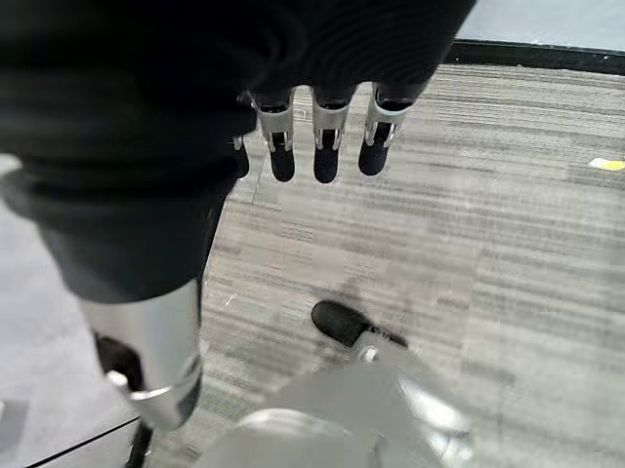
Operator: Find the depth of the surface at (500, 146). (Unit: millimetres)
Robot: 594
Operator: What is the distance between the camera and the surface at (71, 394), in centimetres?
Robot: 48.1
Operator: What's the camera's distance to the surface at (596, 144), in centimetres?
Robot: 55.3
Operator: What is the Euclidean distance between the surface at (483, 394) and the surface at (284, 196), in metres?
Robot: 0.537
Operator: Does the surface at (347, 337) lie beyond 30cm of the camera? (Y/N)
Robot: Y
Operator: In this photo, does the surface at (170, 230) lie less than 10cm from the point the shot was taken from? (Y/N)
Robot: Y
